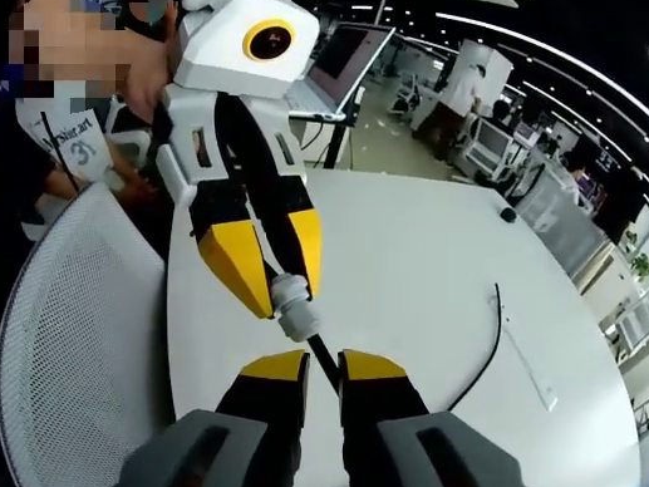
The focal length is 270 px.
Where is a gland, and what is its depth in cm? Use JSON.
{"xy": [294, 308], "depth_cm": 12.0}
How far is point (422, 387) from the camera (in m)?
0.301
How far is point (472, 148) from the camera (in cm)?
242.3
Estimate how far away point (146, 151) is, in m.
0.842
